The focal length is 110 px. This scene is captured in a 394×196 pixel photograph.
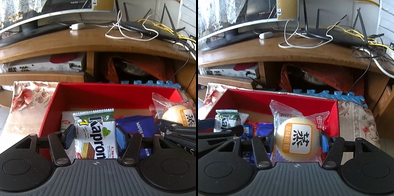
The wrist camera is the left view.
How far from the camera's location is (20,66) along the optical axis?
332 mm

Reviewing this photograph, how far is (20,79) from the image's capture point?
0.313 metres

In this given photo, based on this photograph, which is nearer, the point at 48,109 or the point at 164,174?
the point at 164,174

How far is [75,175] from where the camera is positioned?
0.154 feet

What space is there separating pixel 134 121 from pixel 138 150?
134mm

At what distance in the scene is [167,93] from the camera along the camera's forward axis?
240 millimetres

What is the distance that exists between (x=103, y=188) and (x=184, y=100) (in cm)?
37.5

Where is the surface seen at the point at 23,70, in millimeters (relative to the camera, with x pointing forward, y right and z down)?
(338, -274, -104)

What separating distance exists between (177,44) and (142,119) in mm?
337

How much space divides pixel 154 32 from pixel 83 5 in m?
0.284

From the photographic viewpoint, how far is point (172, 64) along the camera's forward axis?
1.521 feet

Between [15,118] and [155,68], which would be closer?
[15,118]

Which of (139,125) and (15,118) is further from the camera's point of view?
(15,118)

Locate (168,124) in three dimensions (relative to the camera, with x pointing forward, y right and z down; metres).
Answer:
(0.123, 0.092, 0.034)

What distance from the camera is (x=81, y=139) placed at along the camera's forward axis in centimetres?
13.4

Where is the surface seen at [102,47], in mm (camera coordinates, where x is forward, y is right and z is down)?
(247, 11, -120)

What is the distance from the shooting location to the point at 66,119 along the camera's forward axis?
0.741 ft

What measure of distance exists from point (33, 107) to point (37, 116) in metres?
0.035

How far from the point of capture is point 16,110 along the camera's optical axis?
0.254m

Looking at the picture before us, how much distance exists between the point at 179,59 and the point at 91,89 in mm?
279

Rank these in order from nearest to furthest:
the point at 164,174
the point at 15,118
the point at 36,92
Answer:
the point at 164,174, the point at 15,118, the point at 36,92

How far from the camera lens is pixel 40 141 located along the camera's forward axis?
0.086 m

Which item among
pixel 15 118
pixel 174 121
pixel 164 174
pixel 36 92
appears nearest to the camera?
pixel 164 174
